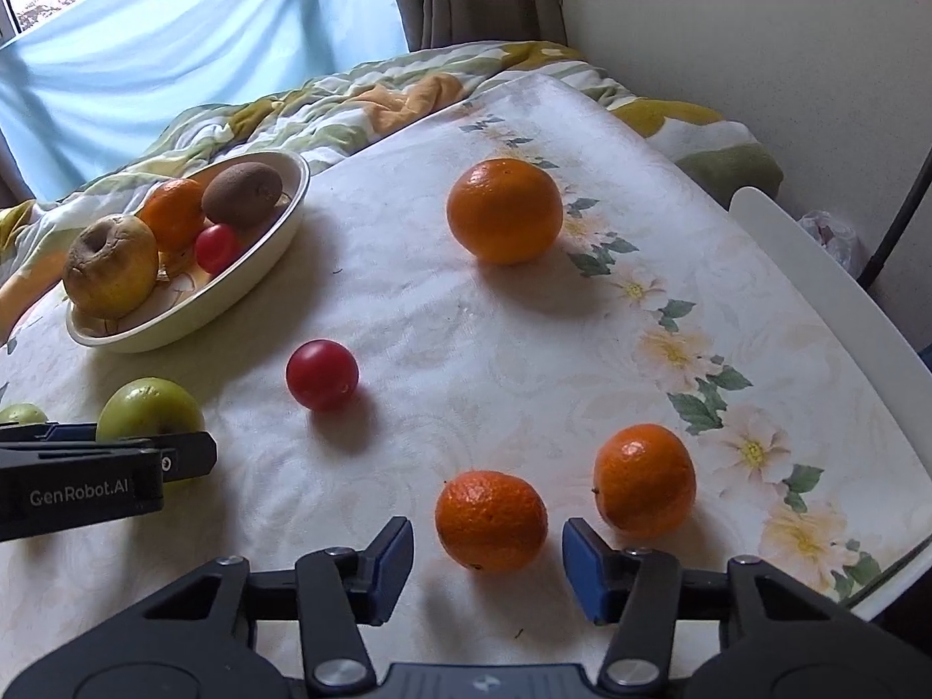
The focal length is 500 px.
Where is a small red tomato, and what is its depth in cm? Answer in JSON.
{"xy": [320, 372], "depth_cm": 19.3}
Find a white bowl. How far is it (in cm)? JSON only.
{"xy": [179, 306], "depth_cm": 21.4}
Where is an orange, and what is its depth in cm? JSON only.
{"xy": [505, 206], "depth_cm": 21.2}
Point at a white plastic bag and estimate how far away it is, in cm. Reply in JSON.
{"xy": [832, 233], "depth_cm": 56.6}
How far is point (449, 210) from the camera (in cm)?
23.0
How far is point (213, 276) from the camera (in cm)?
27.0
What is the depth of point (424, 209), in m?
0.282
